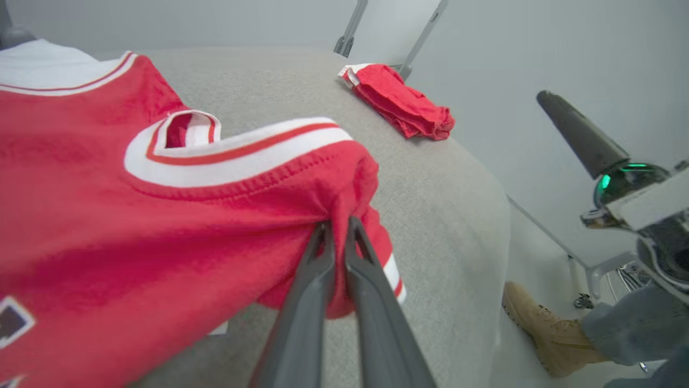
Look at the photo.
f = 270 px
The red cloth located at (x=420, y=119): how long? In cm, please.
20.2 centimeters

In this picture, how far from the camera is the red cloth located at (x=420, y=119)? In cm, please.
36.8 centimeters

